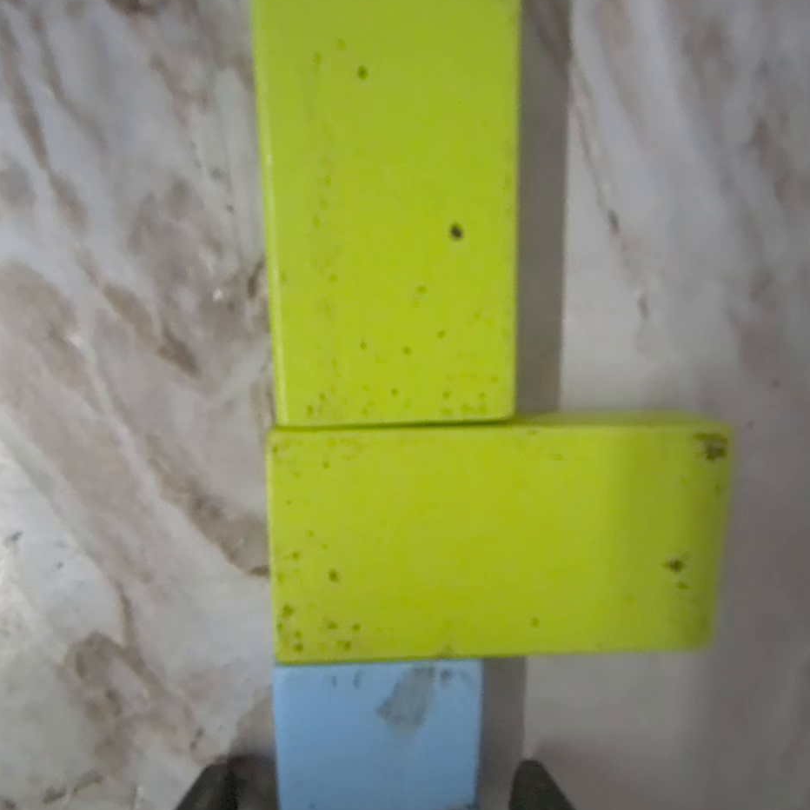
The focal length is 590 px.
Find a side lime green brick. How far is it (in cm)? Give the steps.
Pixel: (383, 30)
Edges: (264, 185), (515, 185)
Size in the image = 515 − 264 = 251 px
Real size ≈ 2.9 cm
Distance from the camera = focal length × real size ÷ size in the image = 590 × 2.9 ÷ 251 = 6.8 cm
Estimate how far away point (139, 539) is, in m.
0.089
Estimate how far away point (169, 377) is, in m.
0.085
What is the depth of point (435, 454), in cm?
7.3
